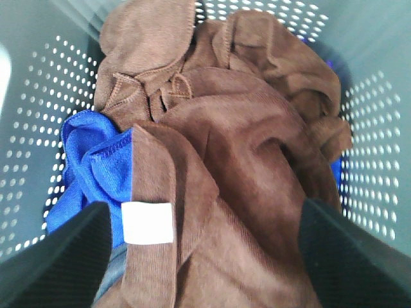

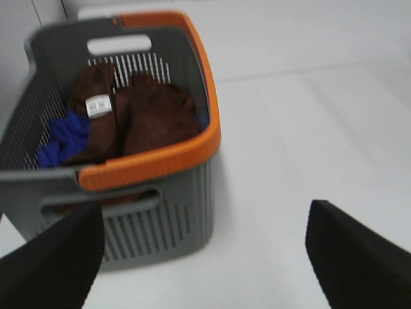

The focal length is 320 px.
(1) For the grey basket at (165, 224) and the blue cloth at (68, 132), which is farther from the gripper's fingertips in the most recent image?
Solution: the blue cloth
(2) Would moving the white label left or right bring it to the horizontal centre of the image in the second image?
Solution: right
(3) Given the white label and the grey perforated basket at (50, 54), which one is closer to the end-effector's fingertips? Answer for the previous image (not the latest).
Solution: the white label
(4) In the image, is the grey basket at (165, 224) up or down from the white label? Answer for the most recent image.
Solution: down
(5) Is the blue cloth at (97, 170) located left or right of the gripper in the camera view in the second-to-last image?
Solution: left
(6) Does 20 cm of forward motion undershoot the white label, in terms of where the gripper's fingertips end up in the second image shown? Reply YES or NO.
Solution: YES
